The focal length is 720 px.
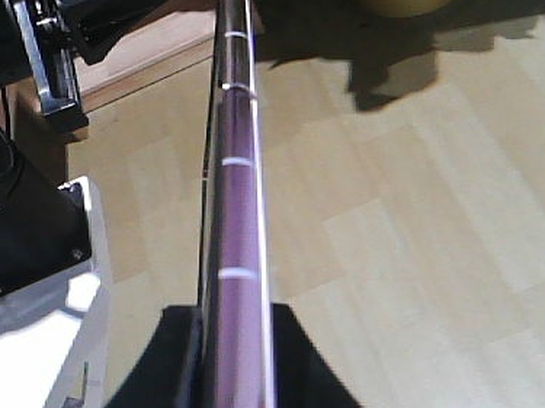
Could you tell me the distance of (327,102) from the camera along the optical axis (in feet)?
5.018

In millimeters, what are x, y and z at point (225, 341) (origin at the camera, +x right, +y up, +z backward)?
(-5, -15, -78)

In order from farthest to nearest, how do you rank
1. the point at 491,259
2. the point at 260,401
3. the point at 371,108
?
the point at 371,108, the point at 491,259, the point at 260,401

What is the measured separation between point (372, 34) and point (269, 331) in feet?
5.177

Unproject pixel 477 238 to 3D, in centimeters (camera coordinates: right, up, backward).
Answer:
(34.9, -5.9, -126.2)

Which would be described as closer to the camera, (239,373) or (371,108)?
(239,373)

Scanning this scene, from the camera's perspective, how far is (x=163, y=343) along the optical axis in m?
0.084

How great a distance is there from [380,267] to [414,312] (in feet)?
0.343

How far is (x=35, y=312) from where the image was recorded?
0.575 m

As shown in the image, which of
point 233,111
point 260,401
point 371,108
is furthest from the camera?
point 371,108

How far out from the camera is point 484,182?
1313 mm

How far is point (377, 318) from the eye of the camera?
1234mm

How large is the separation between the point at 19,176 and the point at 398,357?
0.815 meters

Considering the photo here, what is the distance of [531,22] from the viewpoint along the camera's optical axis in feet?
4.859

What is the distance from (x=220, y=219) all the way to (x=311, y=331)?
1188 millimetres

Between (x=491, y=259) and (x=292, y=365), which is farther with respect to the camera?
(x=491, y=259)

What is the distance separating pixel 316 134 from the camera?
1487mm

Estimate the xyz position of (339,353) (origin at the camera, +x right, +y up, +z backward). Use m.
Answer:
(0.111, -0.250, -1.225)

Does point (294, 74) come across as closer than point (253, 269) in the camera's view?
No

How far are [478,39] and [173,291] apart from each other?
804 millimetres

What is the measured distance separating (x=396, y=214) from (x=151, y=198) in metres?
0.544

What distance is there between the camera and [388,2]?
1563 millimetres

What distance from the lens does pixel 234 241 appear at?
0.300 ft
